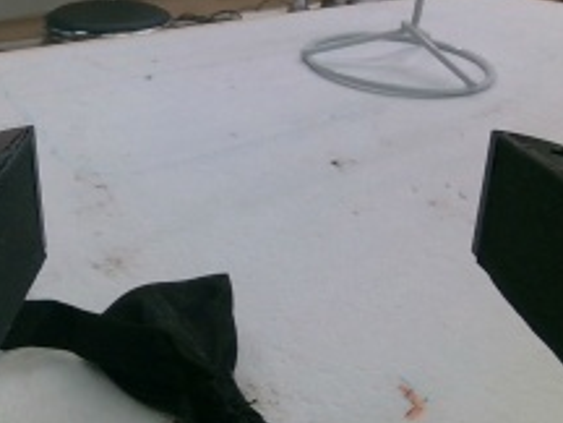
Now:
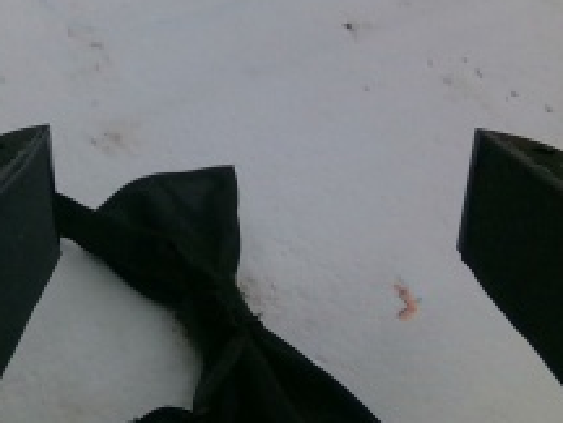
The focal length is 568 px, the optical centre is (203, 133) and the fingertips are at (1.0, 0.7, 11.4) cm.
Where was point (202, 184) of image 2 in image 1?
[197, 290]
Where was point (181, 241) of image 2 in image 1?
[177, 336]
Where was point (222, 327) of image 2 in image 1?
[219, 417]
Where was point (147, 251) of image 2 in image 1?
[145, 354]
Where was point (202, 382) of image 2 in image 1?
out of view
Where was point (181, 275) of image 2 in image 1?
[177, 371]
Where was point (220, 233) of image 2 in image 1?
[216, 331]
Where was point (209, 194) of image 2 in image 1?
[205, 299]
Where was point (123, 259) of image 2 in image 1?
[121, 362]
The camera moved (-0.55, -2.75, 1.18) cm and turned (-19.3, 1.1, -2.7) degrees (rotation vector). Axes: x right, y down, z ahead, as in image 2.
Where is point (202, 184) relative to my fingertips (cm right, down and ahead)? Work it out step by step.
In image 1: (197, 290)
Lens distortion: small
Corrected for the turn = (197, 290) rotated by (19.3, -1.1, 2.7) degrees = (184, 94)
Parallax in y = 94 − 184 = -90 px
Pixels from centre = 94 − 133 = -39 px
Depth = (focal length × move down − pixels from centre × move ahead) ÷ parallax = (568 × (-2.75) − (-39) × 1.18) ÷ (-90) = (-1562 − (-46.02)) ÷ (-90) = -1515.98 ÷ (-90) = 16.8 cm
Right of the camera = (x − centre x) × depth ÷ focal length = (202 − 203) × 16.8 ÷ 568 = 0.0 cm
Down from the camera = (y − centre y) × depth ÷ focal length = (184 − 133) × 16.8 ÷ 568 = 1.5 cm
Offset = (right, down, depth) − fingertips = (0.0, 1.5, 16.8) − (1.0, 0.7, 11.4) = (-1.0, 0.8, 5.4) cm
Between the fingers? no
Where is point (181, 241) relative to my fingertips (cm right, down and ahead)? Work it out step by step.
In image 1: (177, 336)
Lens distortion: small
Corrected for the turn = (177, 336) rotated by (19.3, -1.1, 2.7) degrees = (163, 135)
Parallax in y = 135 − 241 = -106 px
Pixels from centre = 135 − 133 = 2 px
Depth = (focal length × move down − pixels from centre × move ahead) ÷ parallax = (568 × (-2.75) − 2 × 1.18) ÷ (-106) = (-1562 − 2.36) ÷ (-106) = -1564.36 ÷ (-106) = 14.8 cm
Right of the camera = (x − centre x) × depth ÷ focal length = (181 − 203) × 14.8 ÷ 568 = -0.6 cm
Down from the camera = (y − centre y) × depth ÷ focal length = (241 − 133) × 14.8 ÷ 568 = 2.8 cm
Offset = (right, down, depth) − fingertips = (-0.6, 2.8, 14.8) − (1.0, 0.7, 11.4) = (-1.6, 2.1, 3.4) cm
Between the fingers? no
